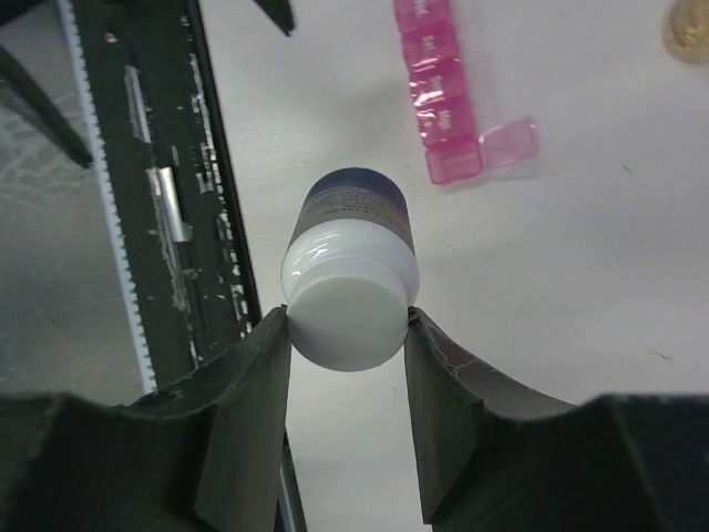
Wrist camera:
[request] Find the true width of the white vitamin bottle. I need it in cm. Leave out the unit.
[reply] 4.7
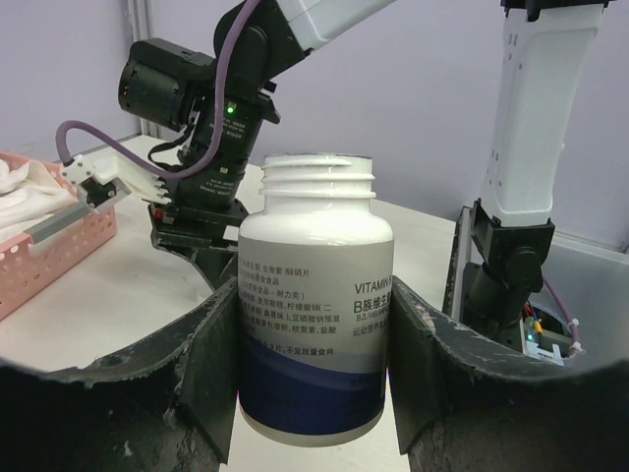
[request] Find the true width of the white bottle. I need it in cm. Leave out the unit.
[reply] 4.4
